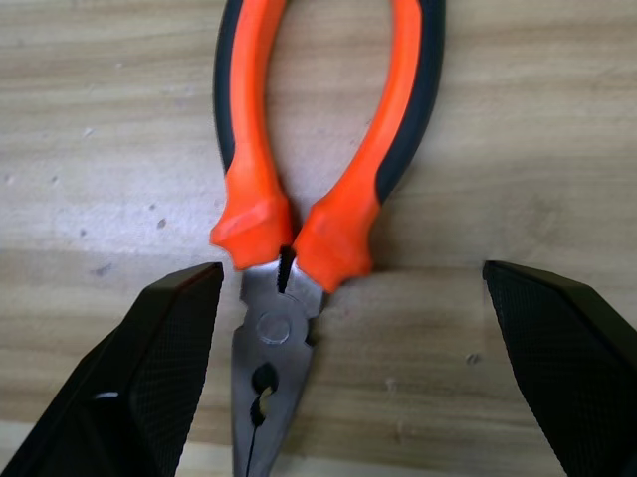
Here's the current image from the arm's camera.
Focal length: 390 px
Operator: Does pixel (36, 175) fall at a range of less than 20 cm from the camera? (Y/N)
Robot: Y
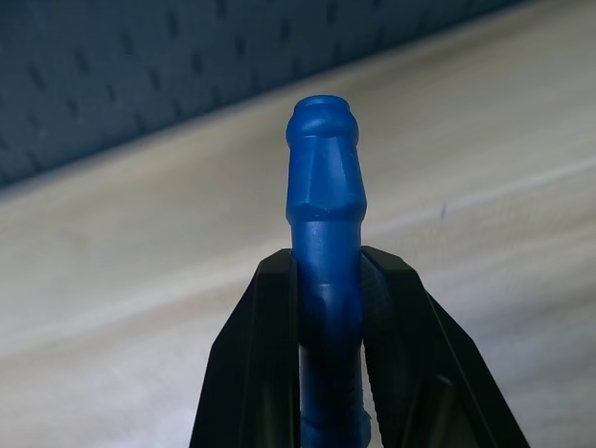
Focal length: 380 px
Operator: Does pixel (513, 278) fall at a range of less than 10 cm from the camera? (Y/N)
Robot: N
